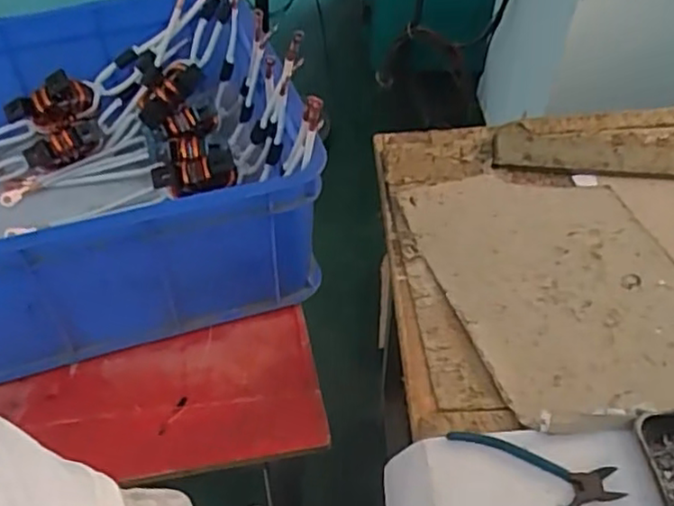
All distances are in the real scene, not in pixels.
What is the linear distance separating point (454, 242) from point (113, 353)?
0.421 meters

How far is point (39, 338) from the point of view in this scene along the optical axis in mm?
724

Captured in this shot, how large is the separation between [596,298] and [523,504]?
0.285m

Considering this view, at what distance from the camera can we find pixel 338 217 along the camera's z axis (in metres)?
1.793

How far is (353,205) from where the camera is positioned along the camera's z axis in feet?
5.856

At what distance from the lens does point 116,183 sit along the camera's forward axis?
91.3 centimetres

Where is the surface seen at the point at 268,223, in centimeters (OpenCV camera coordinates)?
(-7.2, -3.0, 69.1)

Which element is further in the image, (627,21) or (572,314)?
(627,21)

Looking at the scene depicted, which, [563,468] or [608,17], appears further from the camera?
[608,17]

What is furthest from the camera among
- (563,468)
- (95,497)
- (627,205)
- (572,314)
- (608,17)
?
(608,17)

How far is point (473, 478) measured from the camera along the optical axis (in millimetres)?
582

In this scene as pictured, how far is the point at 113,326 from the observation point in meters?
0.727

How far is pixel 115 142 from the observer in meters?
0.933

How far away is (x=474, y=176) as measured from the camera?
888mm

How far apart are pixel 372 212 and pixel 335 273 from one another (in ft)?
0.620

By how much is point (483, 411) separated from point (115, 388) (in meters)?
0.392

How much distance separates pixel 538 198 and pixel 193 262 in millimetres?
451

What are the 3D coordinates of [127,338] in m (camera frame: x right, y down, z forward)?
(-0.237, 0.097, 0.746)

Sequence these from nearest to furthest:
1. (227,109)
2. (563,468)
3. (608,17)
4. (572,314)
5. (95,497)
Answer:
(95,497), (563,468), (572,314), (227,109), (608,17)

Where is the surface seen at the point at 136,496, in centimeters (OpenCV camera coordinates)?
(-10.1, 12.2, 32.8)

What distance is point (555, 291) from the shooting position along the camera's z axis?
76.7cm

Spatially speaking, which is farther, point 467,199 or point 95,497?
point 467,199

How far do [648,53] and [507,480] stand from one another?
1.170 m
